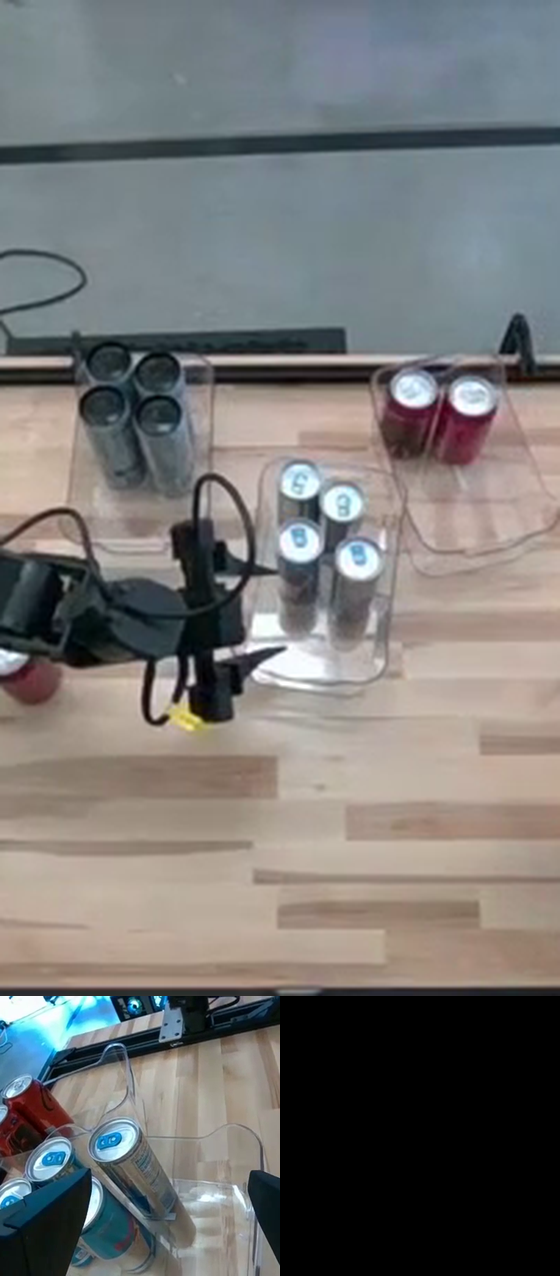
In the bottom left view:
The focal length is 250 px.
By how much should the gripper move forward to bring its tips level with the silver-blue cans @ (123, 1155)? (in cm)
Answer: 10.6 cm in the pointing direction.
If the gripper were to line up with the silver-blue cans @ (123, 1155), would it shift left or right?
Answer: Going by the photo, left.
